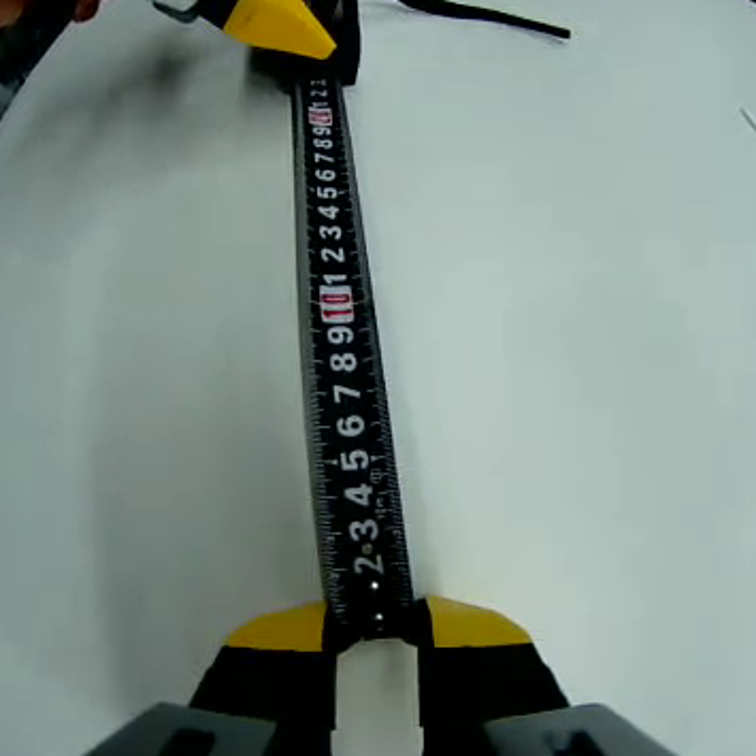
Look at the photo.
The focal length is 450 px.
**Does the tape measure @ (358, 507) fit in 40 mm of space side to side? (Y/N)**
Y

